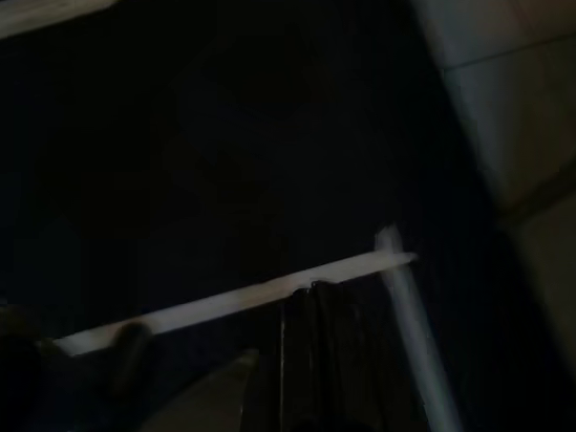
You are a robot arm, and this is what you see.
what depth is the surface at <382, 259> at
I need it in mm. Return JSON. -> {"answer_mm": 477}
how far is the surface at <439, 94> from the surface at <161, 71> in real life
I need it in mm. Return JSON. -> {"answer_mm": 351}
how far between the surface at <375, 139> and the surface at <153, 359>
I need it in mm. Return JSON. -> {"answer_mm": 359}
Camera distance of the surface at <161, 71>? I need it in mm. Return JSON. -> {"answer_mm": 545}
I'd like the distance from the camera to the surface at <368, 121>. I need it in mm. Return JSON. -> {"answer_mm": 511}
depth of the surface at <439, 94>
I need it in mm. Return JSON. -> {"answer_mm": 513}
